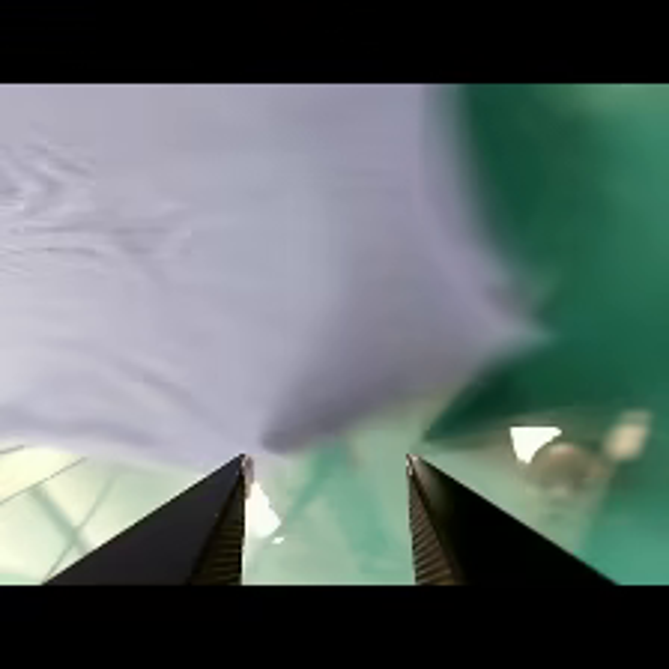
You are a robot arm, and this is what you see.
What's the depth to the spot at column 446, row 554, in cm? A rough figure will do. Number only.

14

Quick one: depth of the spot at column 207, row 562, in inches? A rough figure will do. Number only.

5

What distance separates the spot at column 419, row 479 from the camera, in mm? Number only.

157

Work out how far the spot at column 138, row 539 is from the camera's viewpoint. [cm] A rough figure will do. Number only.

12

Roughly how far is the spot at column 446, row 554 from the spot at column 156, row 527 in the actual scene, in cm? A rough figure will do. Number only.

6

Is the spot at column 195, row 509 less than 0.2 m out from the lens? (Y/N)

Y

